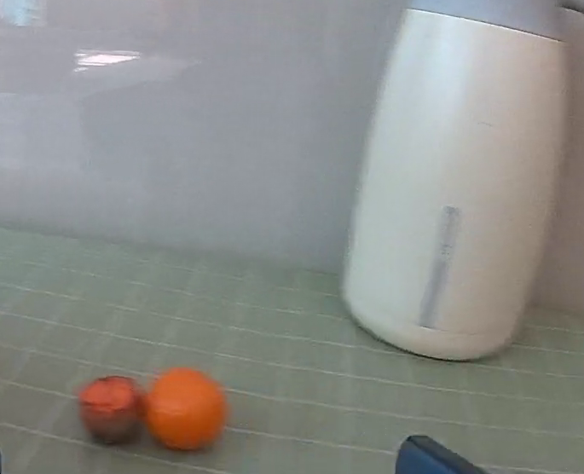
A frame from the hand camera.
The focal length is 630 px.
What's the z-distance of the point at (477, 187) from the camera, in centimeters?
36.3 cm
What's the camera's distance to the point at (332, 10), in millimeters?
458 mm
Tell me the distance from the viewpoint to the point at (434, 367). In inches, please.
15.5 in
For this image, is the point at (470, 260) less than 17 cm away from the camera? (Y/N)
N
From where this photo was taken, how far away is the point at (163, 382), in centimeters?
28.9 cm
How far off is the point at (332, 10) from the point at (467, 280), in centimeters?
22.4 cm
